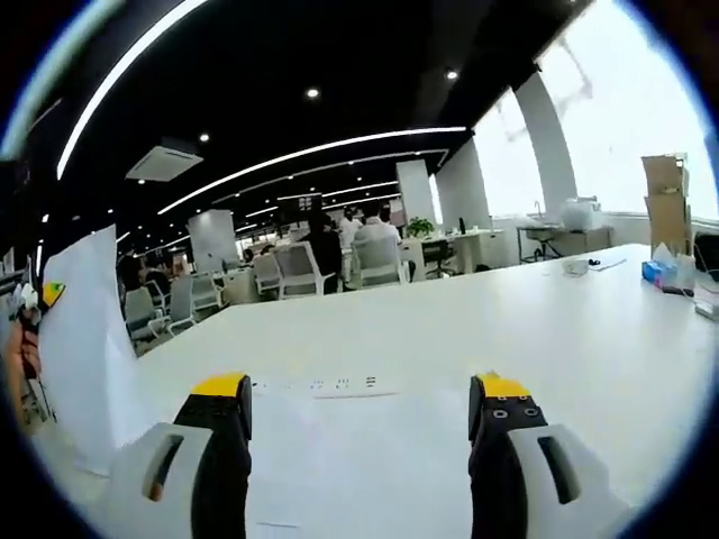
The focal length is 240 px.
### Which one is less deep in the scene, the surface at (283, 457) or the white table at (506, 326)?
The surface at (283, 457)

### Camera-to-sheet at (348, 449) range, in m?
0.200m

### The sheet at (348, 449) to the white table at (506, 326), how far, in m?
0.366m

### I'm trying to figure out if the surface at (375, 225) or the surface at (471, 210) is closer to the camera. Which?
The surface at (375, 225)

